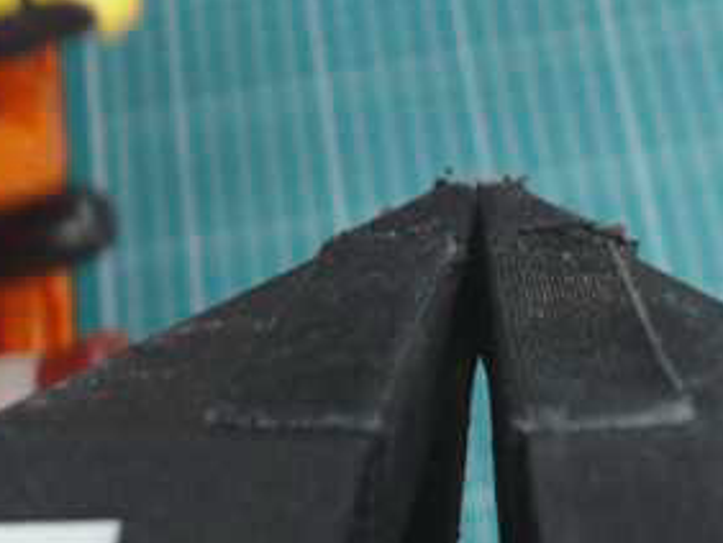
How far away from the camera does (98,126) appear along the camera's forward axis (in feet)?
1.88

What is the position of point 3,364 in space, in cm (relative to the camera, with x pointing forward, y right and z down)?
(37.9, -8.0, 2.1)

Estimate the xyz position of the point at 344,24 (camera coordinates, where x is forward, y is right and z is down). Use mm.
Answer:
(570, -6, -86)

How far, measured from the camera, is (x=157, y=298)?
0.55m

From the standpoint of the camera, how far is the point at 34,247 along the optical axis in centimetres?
37.2

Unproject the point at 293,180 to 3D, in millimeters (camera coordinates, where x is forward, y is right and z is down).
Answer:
(553, -23, -31)

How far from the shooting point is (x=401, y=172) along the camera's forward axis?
1.794 feet

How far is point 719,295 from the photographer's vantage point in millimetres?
514

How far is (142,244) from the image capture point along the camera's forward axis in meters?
0.56

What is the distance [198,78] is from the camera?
0.57 m

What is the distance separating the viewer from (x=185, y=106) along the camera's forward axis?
0.57m

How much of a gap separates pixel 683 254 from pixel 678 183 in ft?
0.08

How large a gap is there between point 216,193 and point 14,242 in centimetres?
18.7

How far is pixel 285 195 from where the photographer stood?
1.809ft
